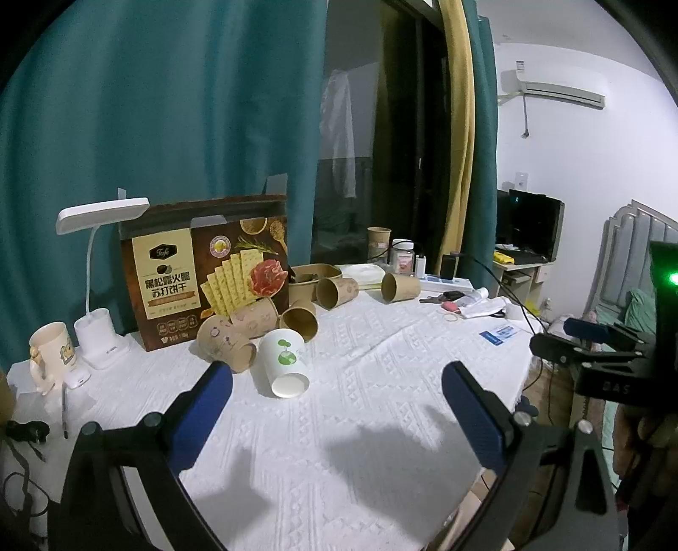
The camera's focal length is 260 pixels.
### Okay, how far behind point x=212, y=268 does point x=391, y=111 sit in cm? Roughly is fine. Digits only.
71

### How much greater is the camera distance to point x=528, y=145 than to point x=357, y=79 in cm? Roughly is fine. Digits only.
25

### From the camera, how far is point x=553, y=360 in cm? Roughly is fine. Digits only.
15

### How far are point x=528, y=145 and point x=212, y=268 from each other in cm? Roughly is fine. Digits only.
240

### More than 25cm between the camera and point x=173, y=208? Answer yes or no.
Yes

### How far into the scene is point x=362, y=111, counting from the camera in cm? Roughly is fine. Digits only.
128

